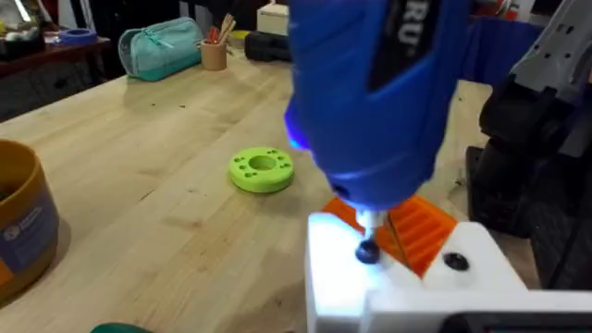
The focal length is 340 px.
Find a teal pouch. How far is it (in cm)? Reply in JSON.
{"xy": [163, 48], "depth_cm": 71.1}
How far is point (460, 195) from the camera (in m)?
0.462
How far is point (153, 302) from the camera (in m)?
0.301
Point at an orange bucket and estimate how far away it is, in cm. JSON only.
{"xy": [18, 227], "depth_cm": 27.2}
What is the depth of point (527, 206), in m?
0.411
